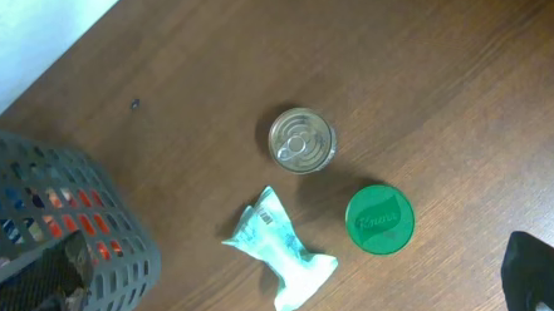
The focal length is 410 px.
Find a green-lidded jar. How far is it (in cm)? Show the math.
Location: (380, 216)
Endpoints: (346, 220), (415, 220)
Apparent size = 415 - 346 = 69 px
True size ≈ 6.5 cm
Depth = focal length × true size / apparent size = 410 × 6.5 / 69 = 38.6 cm
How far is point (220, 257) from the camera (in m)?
0.498
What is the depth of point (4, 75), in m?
0.563
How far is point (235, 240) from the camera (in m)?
0.463
